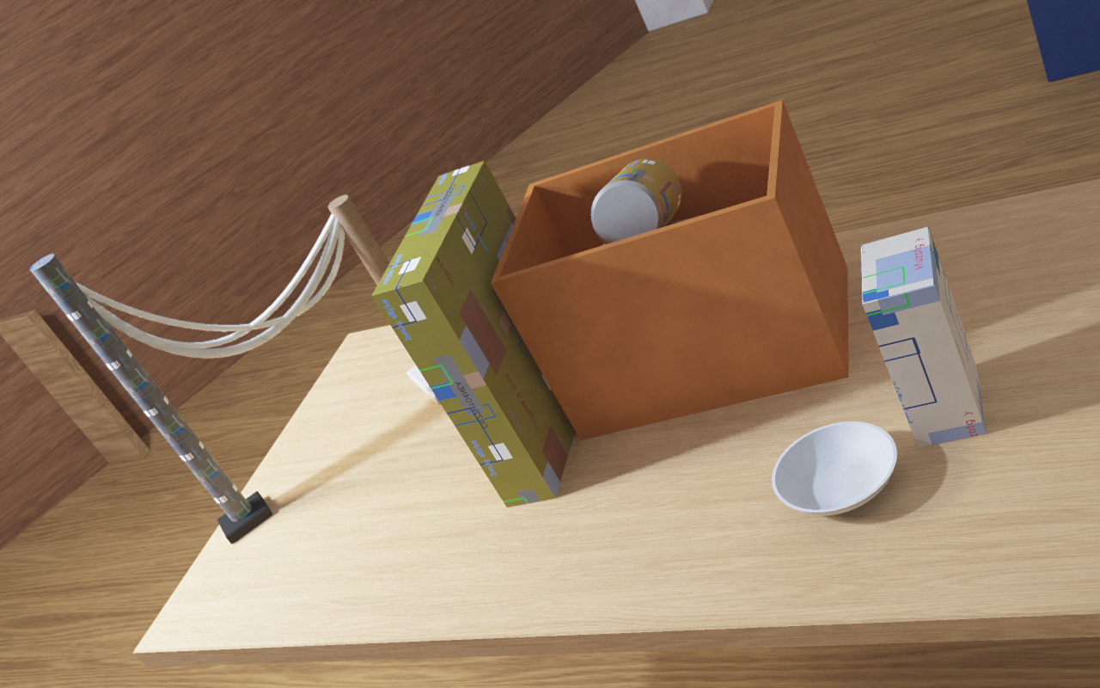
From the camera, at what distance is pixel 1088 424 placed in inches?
40.80

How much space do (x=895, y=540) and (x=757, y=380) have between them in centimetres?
26.7

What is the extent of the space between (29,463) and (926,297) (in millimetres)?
2911

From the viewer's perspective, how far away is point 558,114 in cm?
403.8

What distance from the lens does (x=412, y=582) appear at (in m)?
1.278

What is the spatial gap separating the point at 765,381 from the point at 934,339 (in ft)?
0.809

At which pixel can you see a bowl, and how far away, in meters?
(834, 468), 1.125 meters

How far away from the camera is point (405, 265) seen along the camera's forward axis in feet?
3.887

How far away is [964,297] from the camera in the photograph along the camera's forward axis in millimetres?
1244

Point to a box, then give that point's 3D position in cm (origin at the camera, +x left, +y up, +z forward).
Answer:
(475,336), at (7.3, 0.7, 120.6)

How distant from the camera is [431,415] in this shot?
152.9 cm

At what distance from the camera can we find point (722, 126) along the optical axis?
129.6 centimetres

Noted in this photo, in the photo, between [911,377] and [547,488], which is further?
[547,488]

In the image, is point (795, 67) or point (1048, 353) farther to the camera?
point (795, 67)

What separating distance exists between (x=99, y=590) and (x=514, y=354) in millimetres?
2026

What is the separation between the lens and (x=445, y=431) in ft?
4.874

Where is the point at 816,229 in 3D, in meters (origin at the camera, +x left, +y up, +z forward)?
(-0.277, 0.119, 1.268)

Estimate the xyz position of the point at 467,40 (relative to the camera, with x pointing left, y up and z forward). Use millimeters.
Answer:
(262, 957, 3864)

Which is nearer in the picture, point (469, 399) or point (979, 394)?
point (979, 394)
